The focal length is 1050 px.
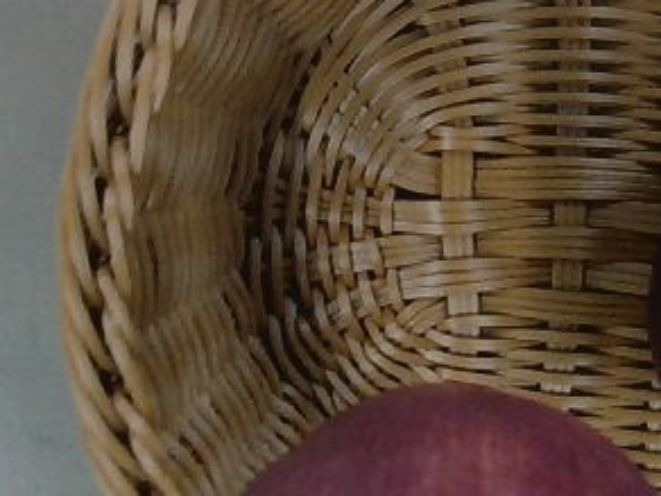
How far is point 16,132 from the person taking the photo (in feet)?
0.913

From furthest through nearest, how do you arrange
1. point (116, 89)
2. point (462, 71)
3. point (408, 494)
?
point (462, 71) → point (116, 89) → point (408, 494)

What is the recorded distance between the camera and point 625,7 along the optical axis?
10.87 inches

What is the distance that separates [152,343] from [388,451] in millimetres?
100

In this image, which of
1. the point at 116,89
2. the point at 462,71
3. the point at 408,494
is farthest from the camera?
the point at 462,71

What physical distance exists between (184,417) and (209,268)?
40mm

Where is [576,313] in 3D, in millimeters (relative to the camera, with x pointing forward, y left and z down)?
(285, -67, 18)

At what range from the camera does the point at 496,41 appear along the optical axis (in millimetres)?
275

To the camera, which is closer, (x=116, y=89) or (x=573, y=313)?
(x=116, y=89)

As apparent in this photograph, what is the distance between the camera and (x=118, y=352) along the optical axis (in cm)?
21.7

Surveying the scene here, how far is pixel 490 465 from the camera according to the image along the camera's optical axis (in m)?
0.140

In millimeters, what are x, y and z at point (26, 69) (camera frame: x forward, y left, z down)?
(276, 79, -46)

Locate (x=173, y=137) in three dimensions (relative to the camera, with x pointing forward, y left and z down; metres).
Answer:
(0.230, 0.034, -0.024)

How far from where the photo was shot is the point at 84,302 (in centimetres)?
21.6

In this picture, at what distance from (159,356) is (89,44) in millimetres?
91

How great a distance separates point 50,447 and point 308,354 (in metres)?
0.076

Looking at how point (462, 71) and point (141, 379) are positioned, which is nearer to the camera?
point (141, 379)

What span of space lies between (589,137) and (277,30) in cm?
9.0

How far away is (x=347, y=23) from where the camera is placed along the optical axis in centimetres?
27.4

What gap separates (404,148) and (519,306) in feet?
0.175

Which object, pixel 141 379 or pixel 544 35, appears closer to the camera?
pixel 141 379

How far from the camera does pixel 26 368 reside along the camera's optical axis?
0.287 m

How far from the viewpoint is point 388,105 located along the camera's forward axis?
0.275m
